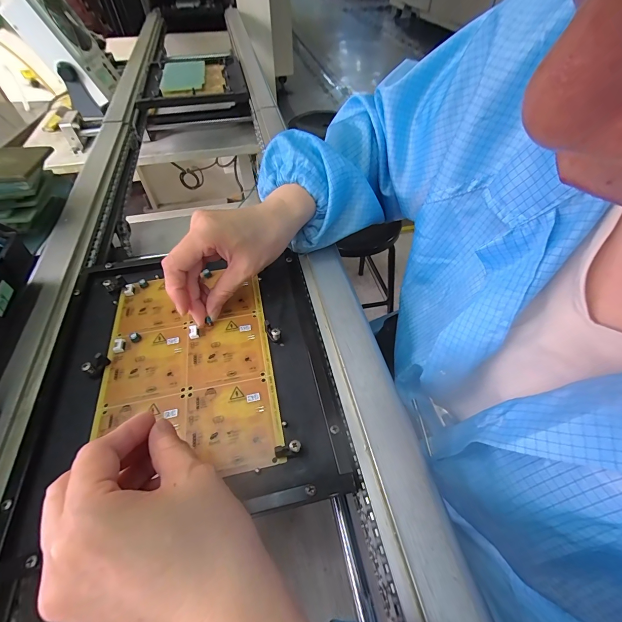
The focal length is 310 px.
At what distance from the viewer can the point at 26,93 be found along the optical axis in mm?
1343

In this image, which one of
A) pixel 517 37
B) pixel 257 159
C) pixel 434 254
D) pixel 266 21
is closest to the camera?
pixel 517 37

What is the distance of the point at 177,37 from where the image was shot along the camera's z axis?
1.25m

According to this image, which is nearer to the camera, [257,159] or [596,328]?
[596,328]

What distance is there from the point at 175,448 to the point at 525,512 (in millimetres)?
209

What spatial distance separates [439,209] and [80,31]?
1.07 metres

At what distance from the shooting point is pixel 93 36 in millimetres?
853

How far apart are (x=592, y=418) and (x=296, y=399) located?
18.3cm

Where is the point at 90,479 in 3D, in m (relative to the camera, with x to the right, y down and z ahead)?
(-0.097, 0.075, 0.139)

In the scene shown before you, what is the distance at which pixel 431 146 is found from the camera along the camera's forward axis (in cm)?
28.5

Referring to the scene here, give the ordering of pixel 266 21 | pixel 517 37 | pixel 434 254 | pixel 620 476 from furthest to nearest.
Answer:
1. pixel 266 21
2. pixel 434 254
3. pixel 517 37
4. pixel 620 476

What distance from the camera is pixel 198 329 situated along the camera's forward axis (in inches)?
11.78

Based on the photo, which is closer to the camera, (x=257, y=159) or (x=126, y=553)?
(x=126, y=553)

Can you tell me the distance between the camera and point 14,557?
19.3 cm

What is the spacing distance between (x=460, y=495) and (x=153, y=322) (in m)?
0.31

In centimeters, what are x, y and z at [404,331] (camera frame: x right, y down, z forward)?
(9.9, 2.2, 33.1)

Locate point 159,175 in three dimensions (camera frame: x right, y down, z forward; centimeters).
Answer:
(-66.6, -59.7, 138.1)

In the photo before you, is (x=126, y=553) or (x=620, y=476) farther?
(x=620, y=476)

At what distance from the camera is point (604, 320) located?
0.579ft

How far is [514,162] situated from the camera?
199 millimetres

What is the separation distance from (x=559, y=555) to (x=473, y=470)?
0.193 feet

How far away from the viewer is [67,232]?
0.39m

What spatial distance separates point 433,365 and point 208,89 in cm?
78.6
